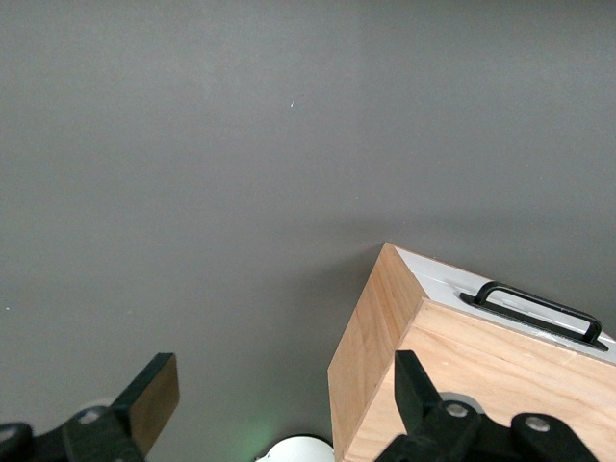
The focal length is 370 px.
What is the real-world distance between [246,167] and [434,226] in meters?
0.307

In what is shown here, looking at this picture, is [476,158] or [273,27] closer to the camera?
[273,27]

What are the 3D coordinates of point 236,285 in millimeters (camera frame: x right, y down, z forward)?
(-124, 83, 619)

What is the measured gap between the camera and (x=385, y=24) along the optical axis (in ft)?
1.671

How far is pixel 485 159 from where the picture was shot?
0.561m

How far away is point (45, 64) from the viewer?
1.709ft

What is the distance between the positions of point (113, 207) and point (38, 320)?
257 millimetres

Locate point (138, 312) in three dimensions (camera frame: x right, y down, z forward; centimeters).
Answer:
(-29.5, 13.2, 63.3)

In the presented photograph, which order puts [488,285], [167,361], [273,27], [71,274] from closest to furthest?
1. [167,361]
2. [488,285]
3. [273,27]
4. [71,274]

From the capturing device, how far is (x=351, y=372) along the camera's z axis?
0.533 metres

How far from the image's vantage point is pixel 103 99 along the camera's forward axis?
0.534 metres

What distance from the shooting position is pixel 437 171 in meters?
0.567

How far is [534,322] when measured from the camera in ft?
1.480

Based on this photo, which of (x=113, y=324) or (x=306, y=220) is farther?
(x=113, y=324)

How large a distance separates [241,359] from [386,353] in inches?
12.57

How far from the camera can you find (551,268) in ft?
2.008

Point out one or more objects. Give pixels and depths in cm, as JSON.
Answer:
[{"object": "cabinet", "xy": [362, 356], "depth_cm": 51.2}]

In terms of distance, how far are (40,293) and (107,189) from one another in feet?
0.739
